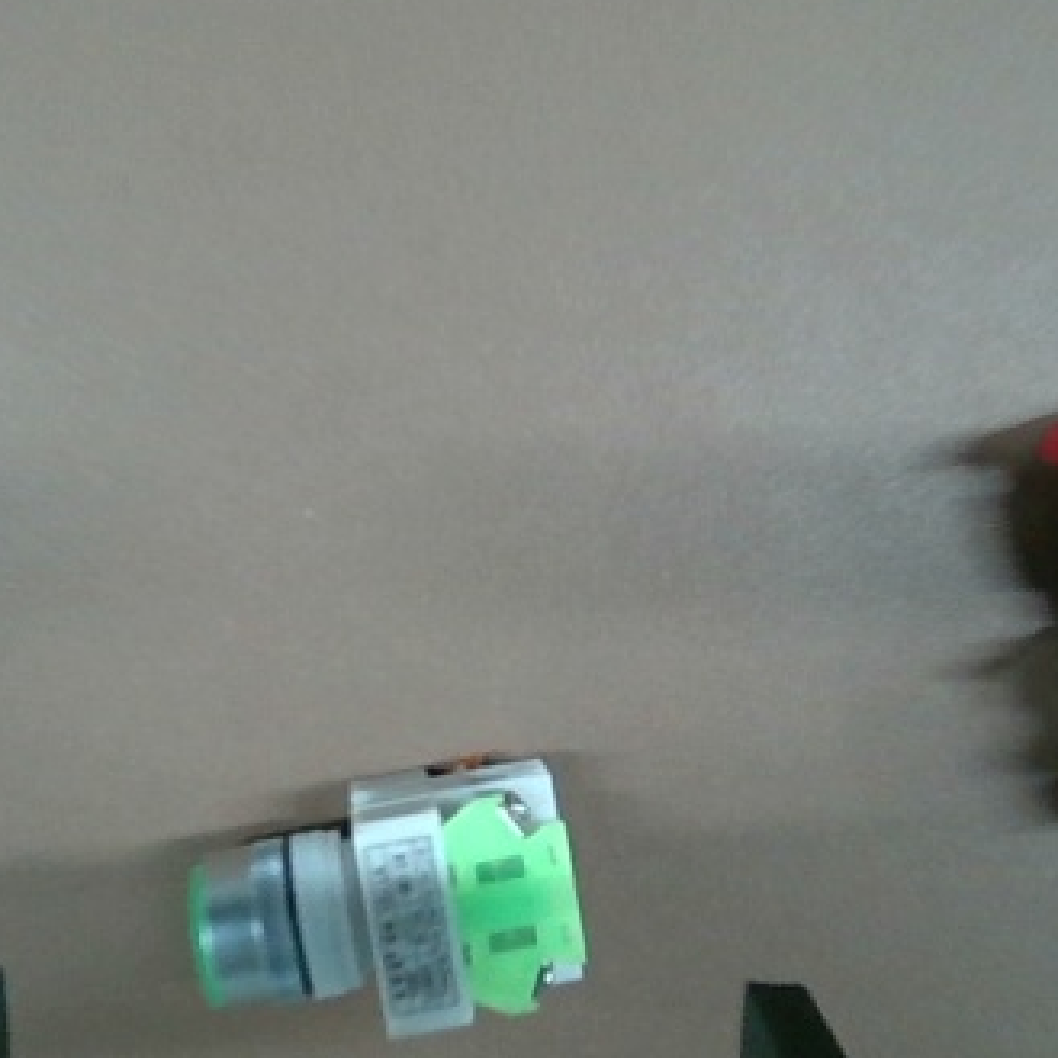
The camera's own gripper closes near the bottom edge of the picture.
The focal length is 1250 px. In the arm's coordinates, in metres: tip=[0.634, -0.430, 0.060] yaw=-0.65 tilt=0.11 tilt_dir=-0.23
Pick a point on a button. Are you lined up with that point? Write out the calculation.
Button: at (381, 908)
Spot straight below the gripper: (368, 965)
Error right in the picture ≈ 0.002 m
Error up in the picture ≈ 0.009 m
Picture right, in the arm's axes = (cos(yaw), sin(yaw)) = (cos(-0.65), sin(-0.65)) = (0.796, -0.605)
Picture up, in the arm's axes = (-sin(yaw), cos(yaw)) = (0.605, 0.796)
Move = error right · picture right + error up · picture up = 0.002 · (0.796, -0.605) + 0.009 · (0.605, 0.796) = (0.007, 0.006) m
New position = tip + move = (0.634, -0.430) + (0.007, 0.006) = (0.641, -0.424) m
Distance to move = √(0.007² + 0.006²) = 0.009 m
Lined up (within 0.02 m)? 0.009 < 0.02, so yes
